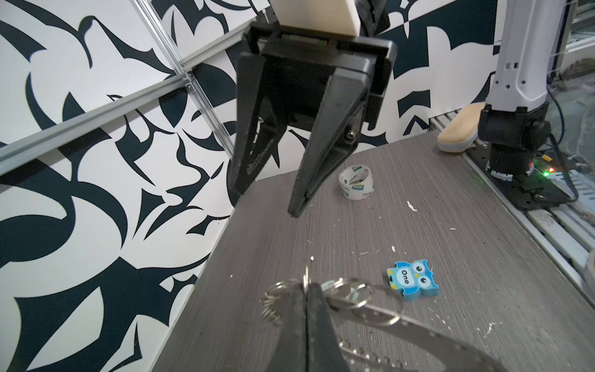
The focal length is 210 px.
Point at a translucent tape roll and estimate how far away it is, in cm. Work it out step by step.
Pixel: (354, 190)
Edge pixels: (351, 165), (362, 198)
Span in the image = sqrt((362 - 351)^2 + (198 - 165)^2) = 35 px
True span: about 9.6 cm
Distance = focal length * true span / span in the image = 210 * 9.6 / 35 = 57.6 cm
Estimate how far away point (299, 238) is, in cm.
52.4
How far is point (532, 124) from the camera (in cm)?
34.3
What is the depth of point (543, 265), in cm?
30.3
